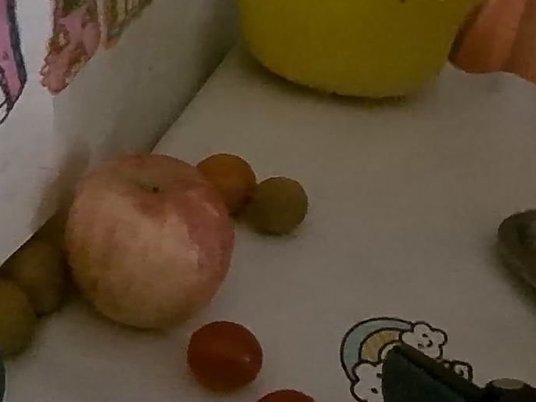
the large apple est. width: 6.0 cm
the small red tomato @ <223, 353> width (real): 2.5 cm
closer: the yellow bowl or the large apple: the large apple
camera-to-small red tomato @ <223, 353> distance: 19.6 cm
